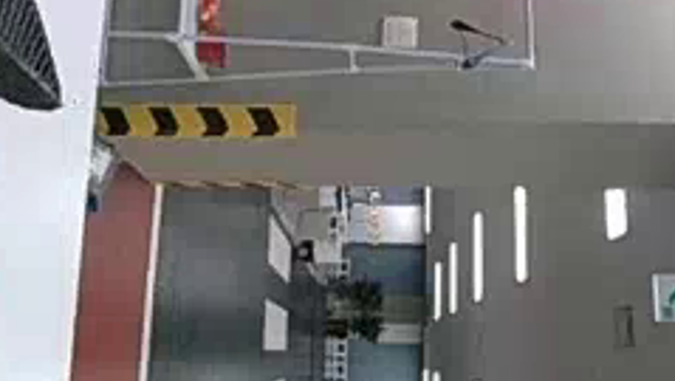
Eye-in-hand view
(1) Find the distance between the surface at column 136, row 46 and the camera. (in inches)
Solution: 90.7 in
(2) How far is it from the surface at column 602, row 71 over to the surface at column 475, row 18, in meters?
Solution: 0.473 m
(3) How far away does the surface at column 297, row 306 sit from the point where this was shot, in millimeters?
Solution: 9371 mm
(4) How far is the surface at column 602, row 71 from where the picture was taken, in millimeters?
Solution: 2202 mm
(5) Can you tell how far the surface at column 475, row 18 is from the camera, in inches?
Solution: 90.0 in
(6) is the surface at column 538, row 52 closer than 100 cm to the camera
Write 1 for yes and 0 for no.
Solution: 0
